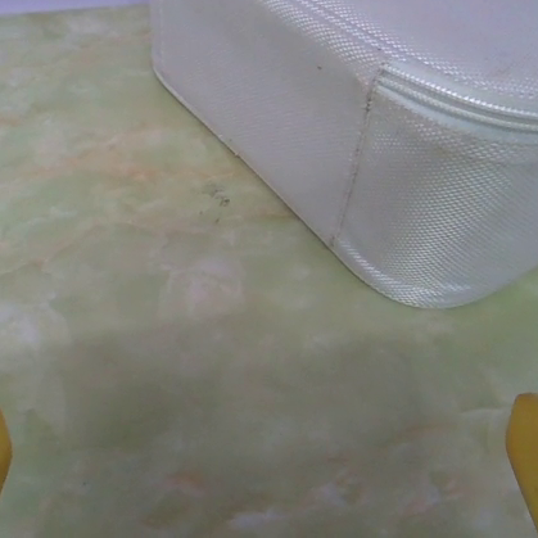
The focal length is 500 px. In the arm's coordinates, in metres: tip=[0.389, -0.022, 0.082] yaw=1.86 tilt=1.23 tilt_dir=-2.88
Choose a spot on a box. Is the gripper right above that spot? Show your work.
Box: pixel (437, 139)
Spot straight below the gripper: (247, 534)
Offset right in the picture ~ 0.055 m
Offset up in the picture ~ 0.082 m
Picture right, in the arm's axes = (cos(yaw), sin(yaw)) = (cos(1.86), sin(1.86)) = (-0.285, 0.958)
Picture up, in the arm's axes = (-sin(yaw), cos(yaw)) = (-0.958, -0.285)
Move = offset right * picture right + offset up * picture up = 0.055 * (-0.285, 0.958) + 0.082 * (-0.958, -0.285) = (-0.094, 0.029) m
Goal = tip + move = (0.389, -0.022) + (-0.094, 0.029) = (0.295, 0.007) m
Distance to move = sqrt((-0.094)**2 + 0.029**2) = 0.098 m
Lined up (within 0.02 m)? 0.098 >= 0.02, so no
